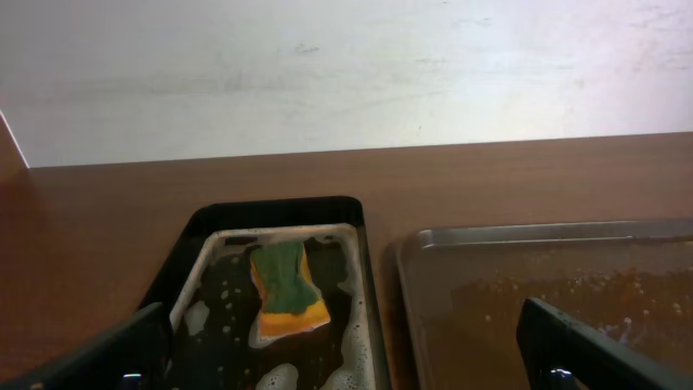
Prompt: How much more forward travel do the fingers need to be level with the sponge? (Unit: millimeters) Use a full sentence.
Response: Projected onto the approach axis, the distance from the fingertips to the sponge comes to 155 mm.

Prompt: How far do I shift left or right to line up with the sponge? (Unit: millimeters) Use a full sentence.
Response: The arm's lateral step to align the jaws with the sponge is 45 mm to the left.

